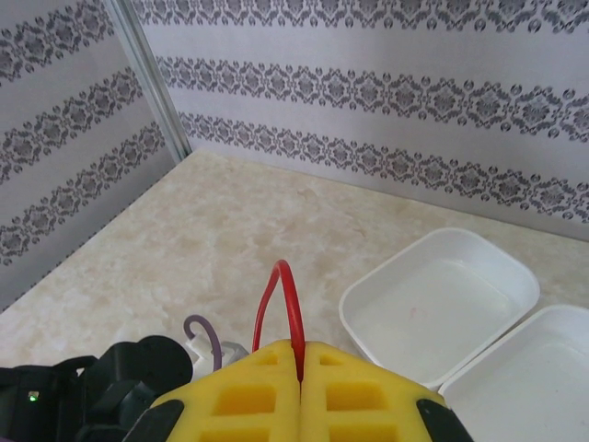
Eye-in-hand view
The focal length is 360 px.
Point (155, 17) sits 71.5cm from the camera.
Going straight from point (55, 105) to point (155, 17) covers 25.8cm.
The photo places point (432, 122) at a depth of 57.1cm.
